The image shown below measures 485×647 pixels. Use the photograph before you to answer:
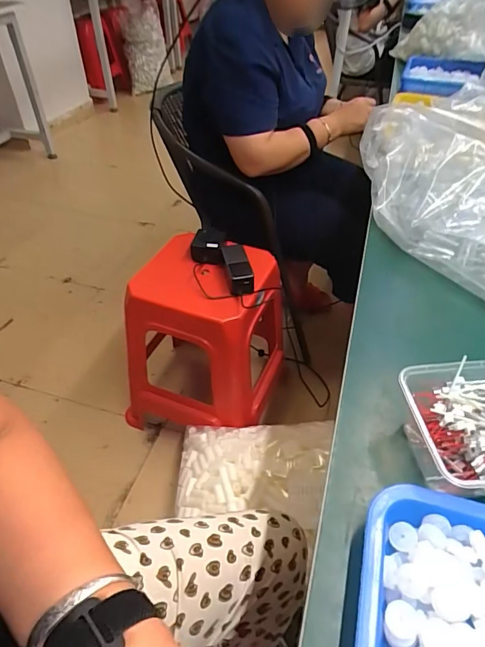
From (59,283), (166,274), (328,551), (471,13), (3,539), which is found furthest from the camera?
(59,283)

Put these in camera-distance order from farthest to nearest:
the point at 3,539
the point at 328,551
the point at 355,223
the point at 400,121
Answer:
the point at 355,223, the point at 400,121, the point at 328,551, the point at 3,539

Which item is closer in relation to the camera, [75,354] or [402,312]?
[402,312]

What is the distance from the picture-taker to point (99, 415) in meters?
1.31

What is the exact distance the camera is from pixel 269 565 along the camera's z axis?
1.794 ft

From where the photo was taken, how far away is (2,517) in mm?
262

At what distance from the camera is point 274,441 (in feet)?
3.21

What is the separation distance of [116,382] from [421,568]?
1.18 meters

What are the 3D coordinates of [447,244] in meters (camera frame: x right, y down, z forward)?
(0.296, -0.115, 0.629)

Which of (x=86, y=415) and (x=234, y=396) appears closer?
(x=234, y=396)

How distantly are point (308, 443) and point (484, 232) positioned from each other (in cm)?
56.1

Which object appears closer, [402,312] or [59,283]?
[402,312]

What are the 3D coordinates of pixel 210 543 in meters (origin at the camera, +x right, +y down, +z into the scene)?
(-0.039, 0.270, 0.534)

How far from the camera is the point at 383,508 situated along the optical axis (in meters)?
0.33

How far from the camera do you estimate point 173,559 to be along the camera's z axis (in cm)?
50.1

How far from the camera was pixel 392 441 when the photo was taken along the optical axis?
426 millimetres

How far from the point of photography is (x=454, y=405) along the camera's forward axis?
389 millimetres

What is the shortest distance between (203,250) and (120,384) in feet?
1.79

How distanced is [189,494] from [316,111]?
1033 millimetres

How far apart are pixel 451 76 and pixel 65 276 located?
154.2 cm

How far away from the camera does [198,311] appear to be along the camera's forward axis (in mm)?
962

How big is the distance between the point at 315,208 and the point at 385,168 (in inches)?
20.77

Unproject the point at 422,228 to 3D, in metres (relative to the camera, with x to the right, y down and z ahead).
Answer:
(0.260, -0.137, 0.630)
